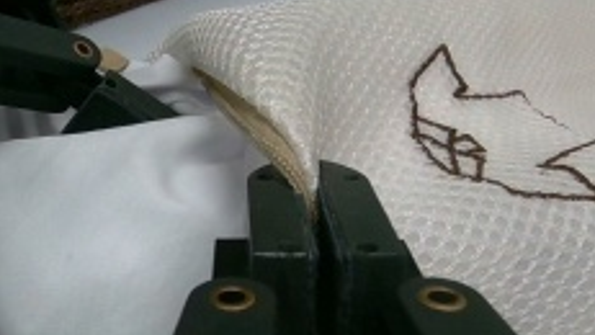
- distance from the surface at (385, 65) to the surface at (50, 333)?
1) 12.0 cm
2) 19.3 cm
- 1) 12.0 cm
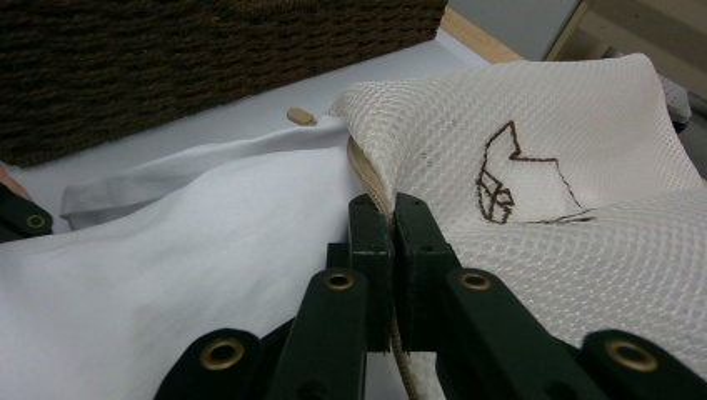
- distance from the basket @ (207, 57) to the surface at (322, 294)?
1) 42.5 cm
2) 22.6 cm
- 2) 22.6 cm
